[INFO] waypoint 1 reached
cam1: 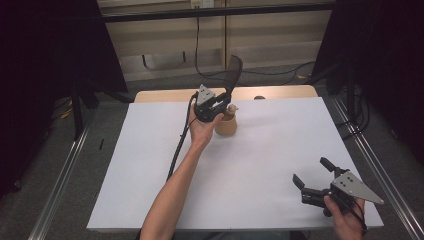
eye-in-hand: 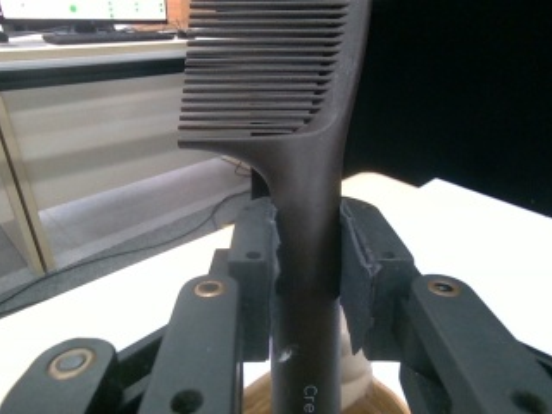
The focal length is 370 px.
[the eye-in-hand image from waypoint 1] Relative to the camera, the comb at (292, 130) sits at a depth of 8.8 cm.
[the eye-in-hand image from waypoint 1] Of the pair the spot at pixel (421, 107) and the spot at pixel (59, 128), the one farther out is the spot at pixel (59, 128).
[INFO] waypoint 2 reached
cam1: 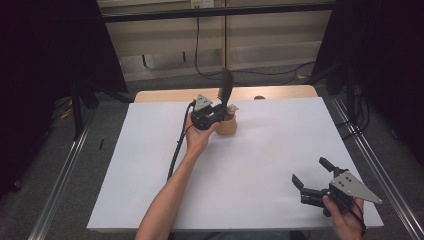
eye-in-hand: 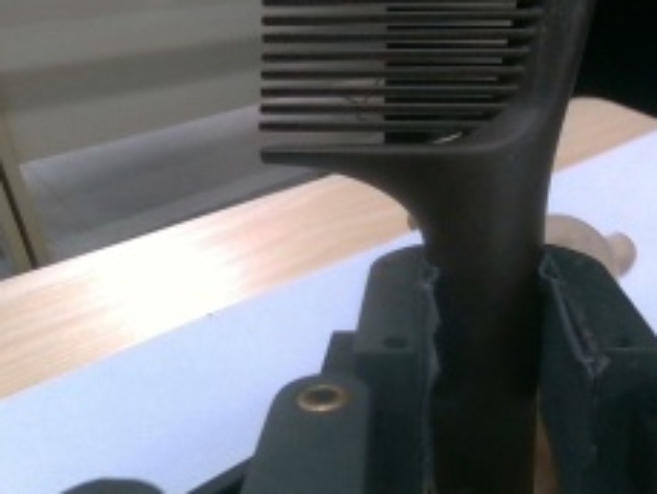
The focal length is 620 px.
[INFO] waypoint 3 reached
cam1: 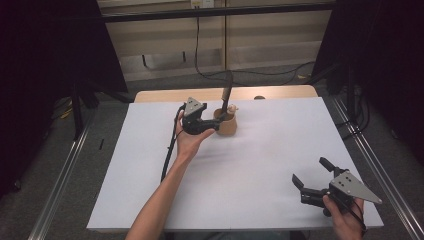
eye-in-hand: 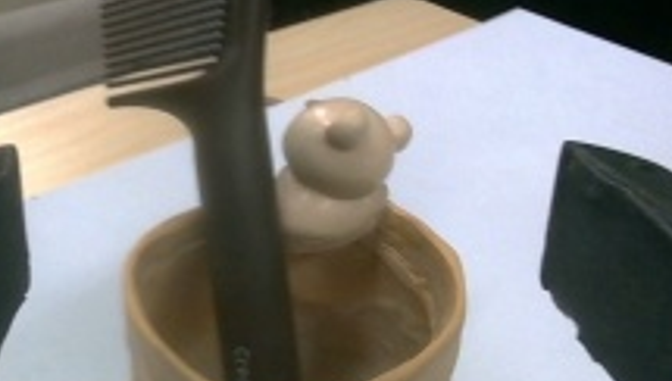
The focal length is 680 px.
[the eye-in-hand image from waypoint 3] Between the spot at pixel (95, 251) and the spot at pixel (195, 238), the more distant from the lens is the spot at pixel (95, 251).
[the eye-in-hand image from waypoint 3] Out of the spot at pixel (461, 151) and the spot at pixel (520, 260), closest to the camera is the spot at pixel (520, 260).
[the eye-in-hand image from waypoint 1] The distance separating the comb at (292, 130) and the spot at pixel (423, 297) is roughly 4.6 cm.
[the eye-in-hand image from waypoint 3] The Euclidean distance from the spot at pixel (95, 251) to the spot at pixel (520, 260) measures 16.8 cm.
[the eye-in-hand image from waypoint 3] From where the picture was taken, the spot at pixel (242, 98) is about 15.1 cm away.
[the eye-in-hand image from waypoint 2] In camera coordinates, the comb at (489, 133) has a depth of 8.2 cm.
